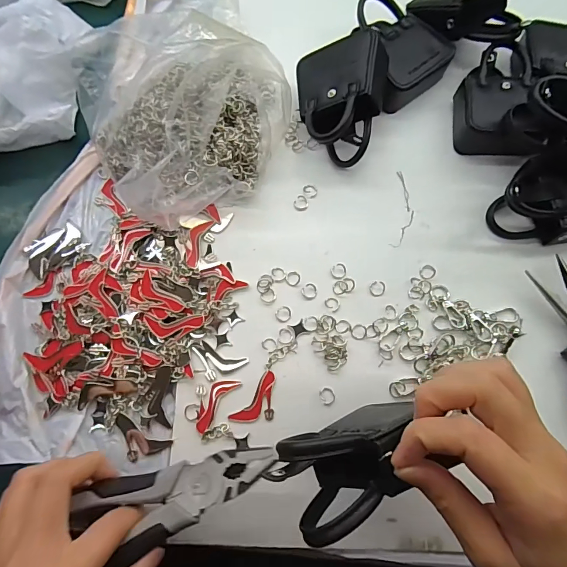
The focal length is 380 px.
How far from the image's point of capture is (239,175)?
1.104 ft

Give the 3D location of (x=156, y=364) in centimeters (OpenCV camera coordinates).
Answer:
(-10.0, 6.3, 30.2)

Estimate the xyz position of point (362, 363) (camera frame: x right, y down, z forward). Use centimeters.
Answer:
(6.4, 6.4, 30.7)

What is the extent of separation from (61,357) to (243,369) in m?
0.14

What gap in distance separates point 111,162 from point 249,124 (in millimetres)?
126

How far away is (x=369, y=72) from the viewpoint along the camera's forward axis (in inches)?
12.17

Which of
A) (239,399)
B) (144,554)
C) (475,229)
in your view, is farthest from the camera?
(475,229)

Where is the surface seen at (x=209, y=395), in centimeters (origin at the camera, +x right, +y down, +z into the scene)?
(-5.7, 8.8, 30.0)

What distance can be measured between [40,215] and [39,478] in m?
0.22

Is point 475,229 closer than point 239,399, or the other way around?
point 239,399

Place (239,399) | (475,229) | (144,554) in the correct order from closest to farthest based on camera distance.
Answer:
1. (144,554)
2. (239,399)
3. (475,229)

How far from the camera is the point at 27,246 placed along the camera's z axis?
0.33 m

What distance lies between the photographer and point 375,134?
14.34 inches

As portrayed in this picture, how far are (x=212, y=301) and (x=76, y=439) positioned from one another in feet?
0.48

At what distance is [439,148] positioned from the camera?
362 millimetres

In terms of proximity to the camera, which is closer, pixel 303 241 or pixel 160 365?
pixel 160 365

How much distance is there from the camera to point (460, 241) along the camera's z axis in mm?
335

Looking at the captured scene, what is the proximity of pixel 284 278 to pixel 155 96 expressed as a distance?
19.8 centimetres

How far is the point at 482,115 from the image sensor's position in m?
0.34

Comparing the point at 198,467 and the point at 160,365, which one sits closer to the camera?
the point at 198,467

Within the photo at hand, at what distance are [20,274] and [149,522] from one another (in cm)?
22.8

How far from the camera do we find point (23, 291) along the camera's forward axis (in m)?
0.32

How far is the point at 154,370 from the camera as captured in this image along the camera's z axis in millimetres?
302
